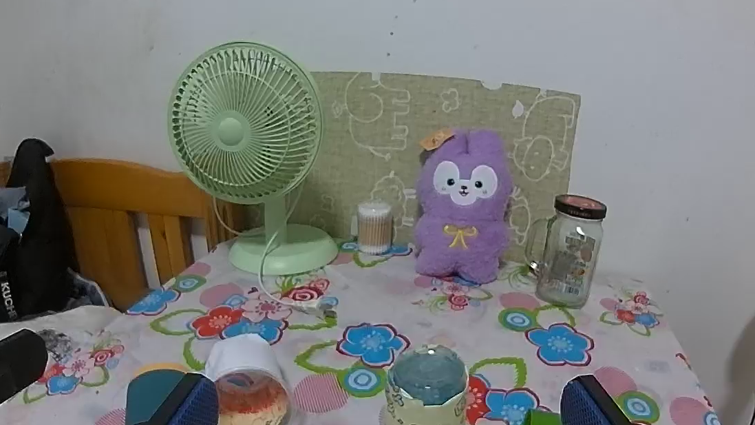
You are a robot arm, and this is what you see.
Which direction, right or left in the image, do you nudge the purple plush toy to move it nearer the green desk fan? left
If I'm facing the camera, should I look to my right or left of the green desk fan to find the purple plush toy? left
